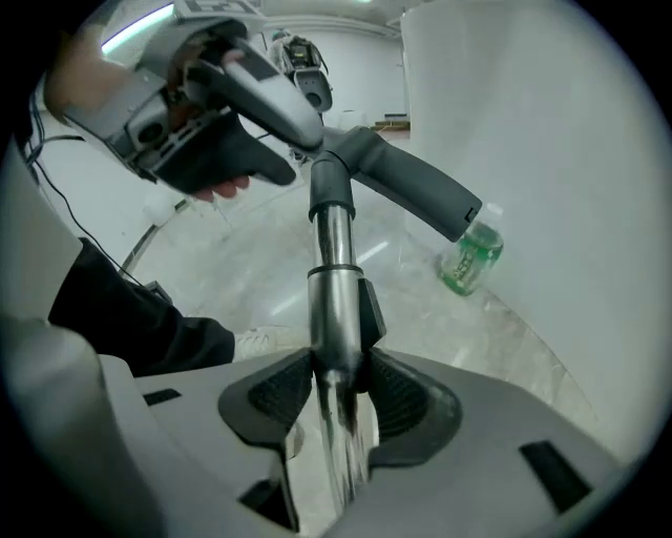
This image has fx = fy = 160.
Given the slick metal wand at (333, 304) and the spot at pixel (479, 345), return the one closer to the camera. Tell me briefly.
That would be the slick metal wand at (333, 304).
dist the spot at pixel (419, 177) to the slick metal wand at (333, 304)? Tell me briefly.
Best guess: 133 mm.
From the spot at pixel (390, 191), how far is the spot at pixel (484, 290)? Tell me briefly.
I get 391 mm.
